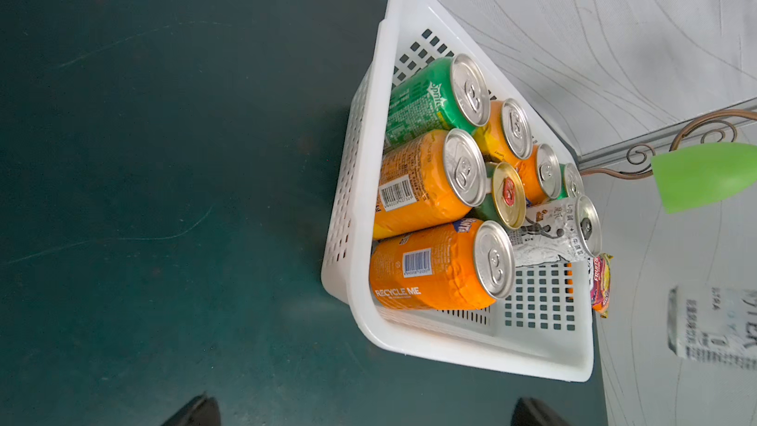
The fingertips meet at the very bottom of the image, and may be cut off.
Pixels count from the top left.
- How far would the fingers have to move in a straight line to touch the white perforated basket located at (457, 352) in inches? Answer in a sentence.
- That's about 5.1 inches.
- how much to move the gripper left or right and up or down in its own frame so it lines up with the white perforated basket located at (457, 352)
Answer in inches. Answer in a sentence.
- Go 2.4 inches right and 2.7 inches down.
